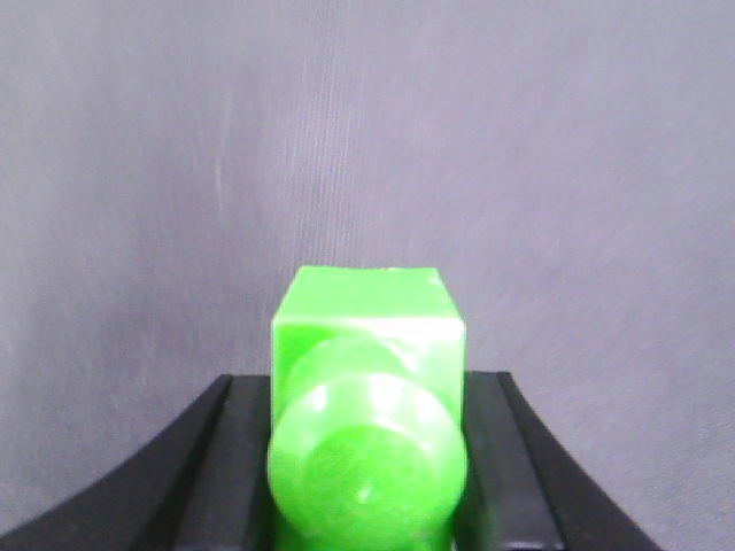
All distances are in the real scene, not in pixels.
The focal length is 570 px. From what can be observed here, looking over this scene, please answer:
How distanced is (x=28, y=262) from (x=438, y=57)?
22.2 centimetres

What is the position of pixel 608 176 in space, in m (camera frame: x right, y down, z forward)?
(0.125, -0.036, 0.280)

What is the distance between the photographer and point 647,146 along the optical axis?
286 mm

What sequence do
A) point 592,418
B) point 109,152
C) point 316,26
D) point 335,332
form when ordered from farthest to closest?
point 316,26
point 109,152
point 592,418
point 335,332

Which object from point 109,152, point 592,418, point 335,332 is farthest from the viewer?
point 109,152

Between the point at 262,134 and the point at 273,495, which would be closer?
the point at 273,495

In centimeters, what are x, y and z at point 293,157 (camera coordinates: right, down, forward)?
(-3.0, -4.5, 27.8)

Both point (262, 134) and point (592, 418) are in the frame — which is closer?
point (592, 418)

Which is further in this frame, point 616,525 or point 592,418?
point 592,418

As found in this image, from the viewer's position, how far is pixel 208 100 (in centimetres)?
28.4

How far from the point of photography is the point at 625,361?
0.26 m

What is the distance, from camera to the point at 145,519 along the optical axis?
68 millimetres

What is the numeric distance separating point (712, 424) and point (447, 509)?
220mm

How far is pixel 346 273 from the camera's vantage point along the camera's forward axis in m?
0.12

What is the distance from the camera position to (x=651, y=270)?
26.7 cm

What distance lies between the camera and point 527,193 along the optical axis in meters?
0.28

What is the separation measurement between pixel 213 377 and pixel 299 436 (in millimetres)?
179

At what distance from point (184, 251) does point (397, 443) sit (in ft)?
0.66

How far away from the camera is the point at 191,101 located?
0.28 m

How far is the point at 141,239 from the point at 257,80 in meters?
0.10

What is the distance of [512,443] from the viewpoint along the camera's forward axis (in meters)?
0.09

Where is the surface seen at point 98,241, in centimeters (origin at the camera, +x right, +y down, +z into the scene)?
(-11.8, -0.4, 26.2)

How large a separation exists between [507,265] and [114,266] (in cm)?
18.1
